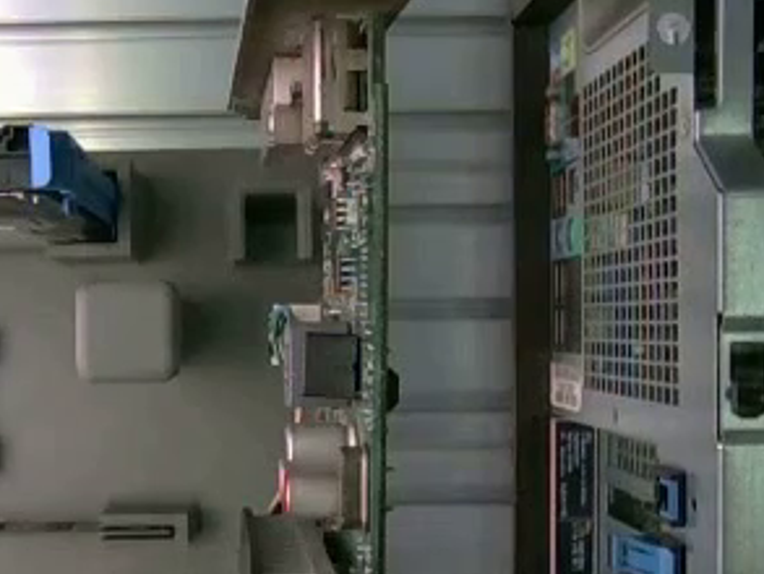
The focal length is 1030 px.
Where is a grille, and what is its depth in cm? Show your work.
Location: (627, 108)
Edges: (631, 53), (631, 397)
Span in the image = 397 - 53 = 344 px
True span ≈ 11.1 cm
Depth = focal length × true span / span in the image = 1030 × 11.1 / 344 = 33.2 cm
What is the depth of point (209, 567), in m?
0.437
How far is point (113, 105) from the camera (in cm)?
43.8
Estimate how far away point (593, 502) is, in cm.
42.1
